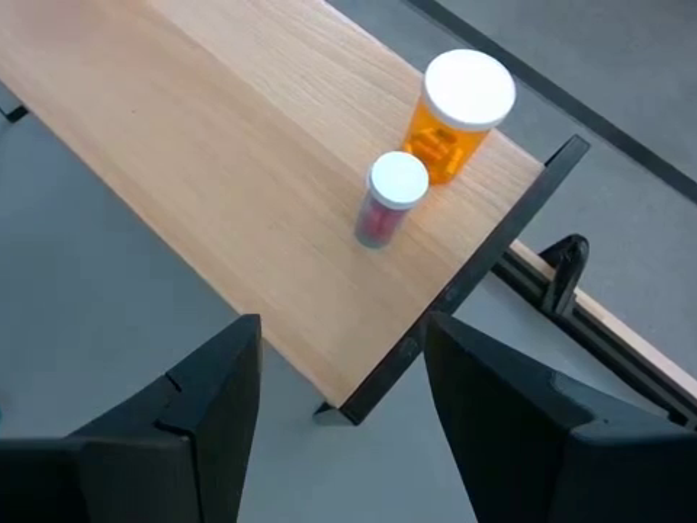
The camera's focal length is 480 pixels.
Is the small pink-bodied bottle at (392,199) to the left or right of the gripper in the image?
Right.

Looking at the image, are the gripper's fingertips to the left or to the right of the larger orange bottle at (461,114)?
Left.

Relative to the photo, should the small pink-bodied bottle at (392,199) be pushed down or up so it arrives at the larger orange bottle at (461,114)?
Up.

